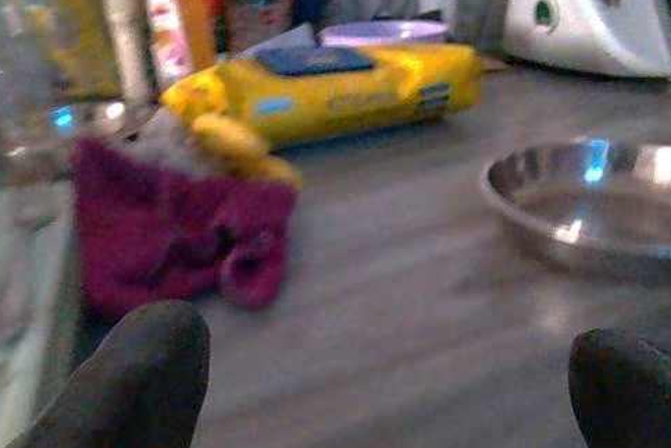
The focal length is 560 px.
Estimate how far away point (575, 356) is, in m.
0.102
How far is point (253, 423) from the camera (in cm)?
19.8
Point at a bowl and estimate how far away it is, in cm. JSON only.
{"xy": [602, 206], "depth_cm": 30.9}
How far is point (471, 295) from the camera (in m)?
0.258
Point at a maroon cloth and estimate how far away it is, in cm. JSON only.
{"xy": [163, 235], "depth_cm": 25.9}
